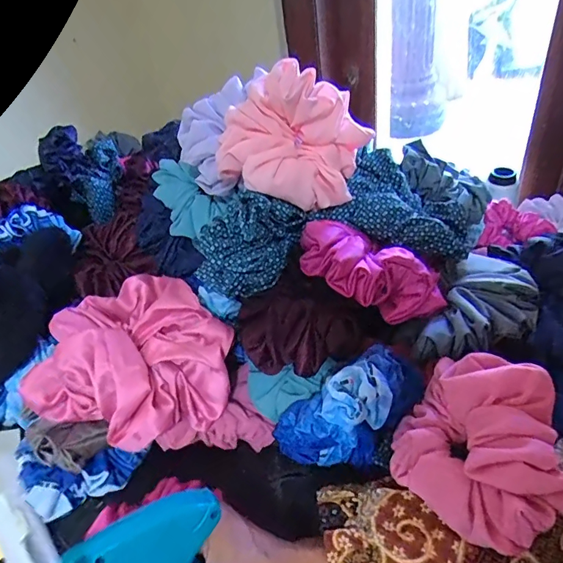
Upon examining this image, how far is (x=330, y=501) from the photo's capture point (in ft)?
1.073

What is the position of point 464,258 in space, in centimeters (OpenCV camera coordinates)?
(16.4, -2.0, 40.1)

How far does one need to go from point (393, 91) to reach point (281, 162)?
2.334 metres

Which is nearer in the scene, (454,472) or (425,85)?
(454,472)

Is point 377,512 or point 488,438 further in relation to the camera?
point 377,512

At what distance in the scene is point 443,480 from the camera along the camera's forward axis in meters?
0.294

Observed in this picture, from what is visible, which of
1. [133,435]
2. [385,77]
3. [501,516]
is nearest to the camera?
[501,516]

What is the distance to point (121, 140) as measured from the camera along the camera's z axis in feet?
2.587

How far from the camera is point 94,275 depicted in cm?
49.0

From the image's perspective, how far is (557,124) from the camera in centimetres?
82.0

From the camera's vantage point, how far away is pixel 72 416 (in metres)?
0.383

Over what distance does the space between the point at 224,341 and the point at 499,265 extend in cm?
25.1

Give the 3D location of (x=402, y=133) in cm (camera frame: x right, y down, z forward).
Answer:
(69.7, -85.2, 258.5)

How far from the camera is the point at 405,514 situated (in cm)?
30.8

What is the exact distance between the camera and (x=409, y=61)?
6.775ft

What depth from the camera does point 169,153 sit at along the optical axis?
1.641 ft

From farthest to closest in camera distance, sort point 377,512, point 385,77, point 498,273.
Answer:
point 385,77 > point 498,273 > point 377,512

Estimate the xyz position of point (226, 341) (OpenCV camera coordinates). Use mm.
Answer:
(-48, 51, 386)

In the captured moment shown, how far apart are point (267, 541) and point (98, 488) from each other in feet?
0.618

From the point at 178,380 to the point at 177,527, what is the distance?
128 mm

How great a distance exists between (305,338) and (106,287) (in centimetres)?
24.5

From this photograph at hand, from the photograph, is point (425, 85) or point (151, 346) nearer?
point (151, 346)

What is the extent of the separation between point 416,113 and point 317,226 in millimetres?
2326
